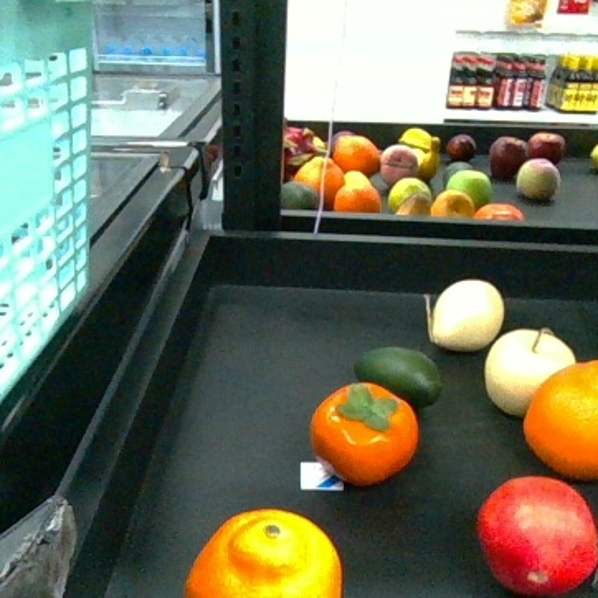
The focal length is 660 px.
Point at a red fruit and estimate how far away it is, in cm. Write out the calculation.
Position in the image: (541, 534)
Opposite edges: (519, 478), (558, 595)
Size in the image = √((558 − 519)² + (595 − 478)²) = 123 px
Real size ≈ 8.7 cm
Depth = focal length × real size / size in the image = 660 × 8.7 / 123 = 46.7 cm
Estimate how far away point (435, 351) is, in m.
0.80
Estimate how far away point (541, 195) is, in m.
1.23
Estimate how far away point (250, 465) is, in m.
0.63
